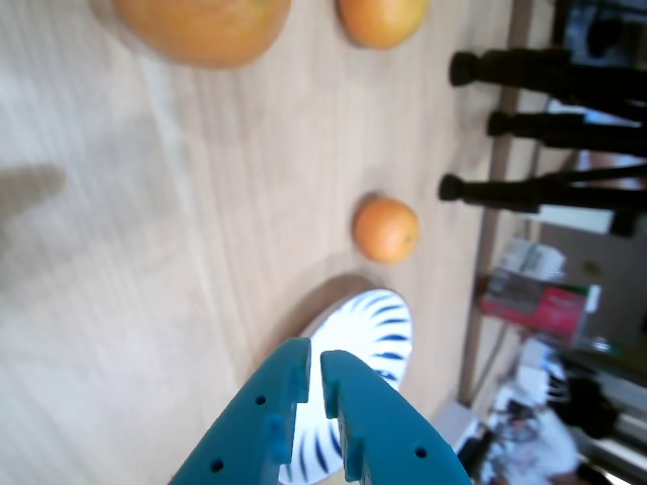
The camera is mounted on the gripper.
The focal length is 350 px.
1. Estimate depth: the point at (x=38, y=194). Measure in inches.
approximately 5.3 in
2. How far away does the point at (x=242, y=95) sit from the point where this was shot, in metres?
approximately 0.181 m
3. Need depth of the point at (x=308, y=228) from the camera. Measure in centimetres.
approximately 24.8 cm
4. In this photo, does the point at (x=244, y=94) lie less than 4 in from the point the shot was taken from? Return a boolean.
false
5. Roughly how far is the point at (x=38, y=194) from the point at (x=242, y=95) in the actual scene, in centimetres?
approximately 10.4 cm
